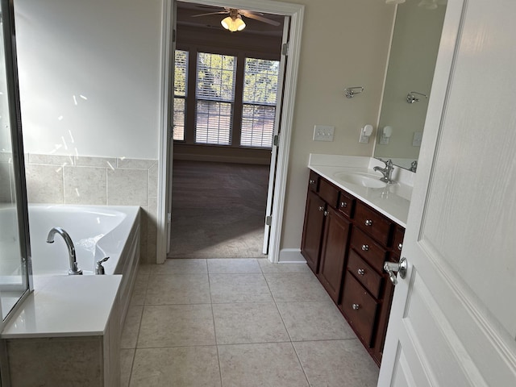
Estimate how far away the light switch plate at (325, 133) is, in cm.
308.2
